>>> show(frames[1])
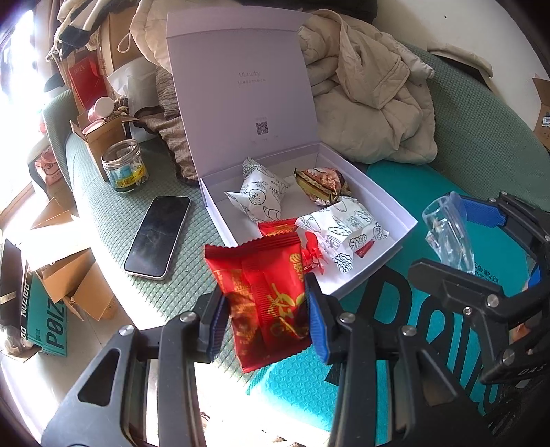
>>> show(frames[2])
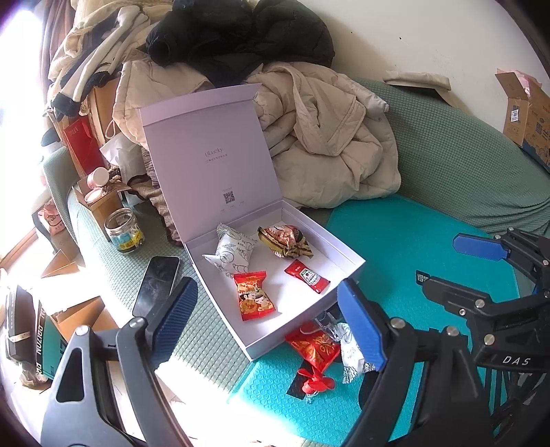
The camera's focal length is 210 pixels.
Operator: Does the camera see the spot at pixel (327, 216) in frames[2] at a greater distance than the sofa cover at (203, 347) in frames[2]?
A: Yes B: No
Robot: A
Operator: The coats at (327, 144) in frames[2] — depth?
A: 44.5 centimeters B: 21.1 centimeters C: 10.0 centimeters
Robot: A
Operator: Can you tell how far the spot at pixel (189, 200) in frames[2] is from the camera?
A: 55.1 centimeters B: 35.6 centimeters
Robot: B
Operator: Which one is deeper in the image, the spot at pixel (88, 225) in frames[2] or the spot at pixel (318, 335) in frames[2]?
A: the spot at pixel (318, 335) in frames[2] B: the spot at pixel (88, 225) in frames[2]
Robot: B
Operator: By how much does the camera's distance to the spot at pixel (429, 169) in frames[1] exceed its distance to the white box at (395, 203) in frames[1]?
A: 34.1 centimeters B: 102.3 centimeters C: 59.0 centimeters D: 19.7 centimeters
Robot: D
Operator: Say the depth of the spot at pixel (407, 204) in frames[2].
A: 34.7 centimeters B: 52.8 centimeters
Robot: B
